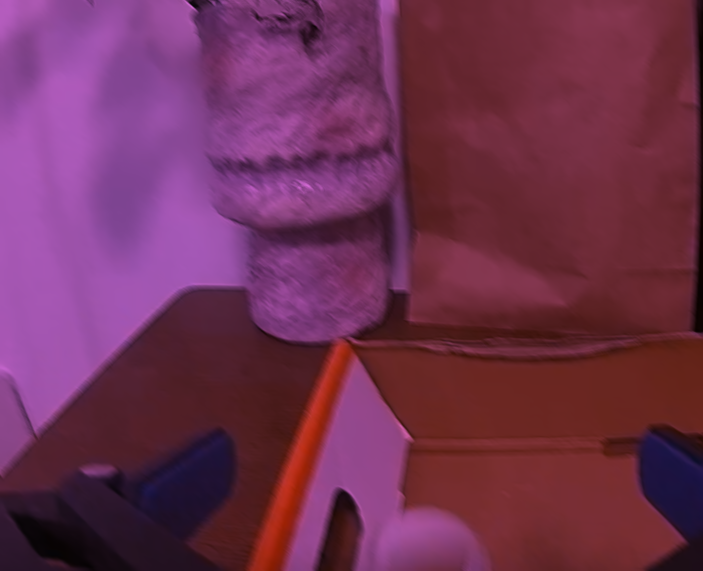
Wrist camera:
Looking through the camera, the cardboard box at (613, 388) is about 12 inches away.
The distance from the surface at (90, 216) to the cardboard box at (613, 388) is 21 inches.
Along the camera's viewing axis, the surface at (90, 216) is 24 inches out.
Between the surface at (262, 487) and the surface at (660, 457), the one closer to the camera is the surface at (660, 457).
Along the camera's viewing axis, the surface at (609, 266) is 16 inches out.
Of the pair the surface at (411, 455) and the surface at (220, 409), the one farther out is the surface at (220, 409).
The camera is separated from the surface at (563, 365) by 12 inches.
